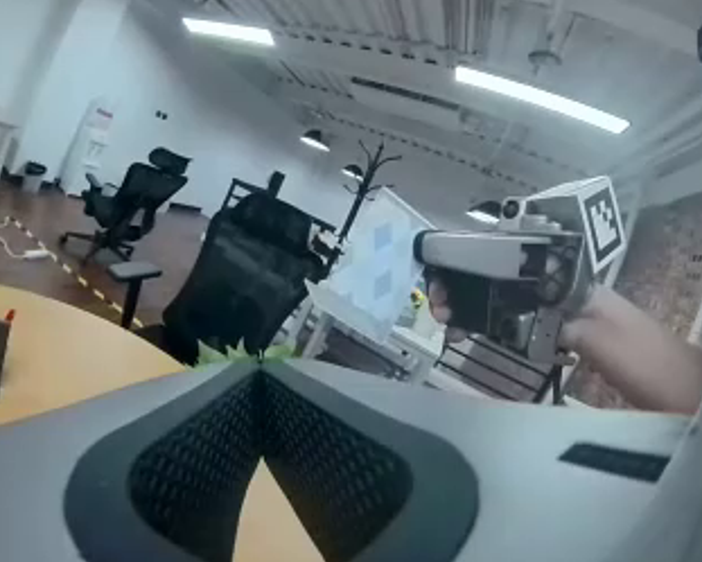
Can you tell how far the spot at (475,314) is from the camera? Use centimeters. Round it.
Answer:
Looking through the camera, the spot at (475,314) is about 32cm away.
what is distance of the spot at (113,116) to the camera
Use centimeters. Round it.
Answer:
In this image, the depth of the spot at (113,116) is roughly 302cm.
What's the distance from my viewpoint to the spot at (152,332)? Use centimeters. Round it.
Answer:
From the lens, the spot at (152,332) is about 124cm away.
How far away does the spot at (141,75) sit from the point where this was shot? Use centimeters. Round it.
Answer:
As far as I can tell, the spot at (141,75) is 326cm from the camera.
